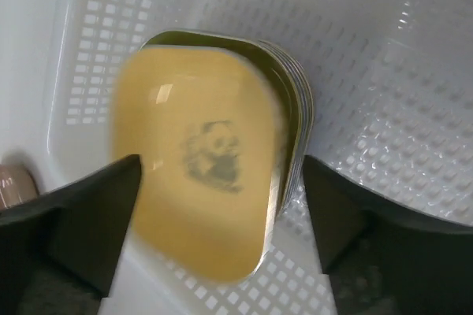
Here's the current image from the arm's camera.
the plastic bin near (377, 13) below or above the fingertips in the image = above
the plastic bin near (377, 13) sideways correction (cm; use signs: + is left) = -10.3
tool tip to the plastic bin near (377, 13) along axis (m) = 0.111
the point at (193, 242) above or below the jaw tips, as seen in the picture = below
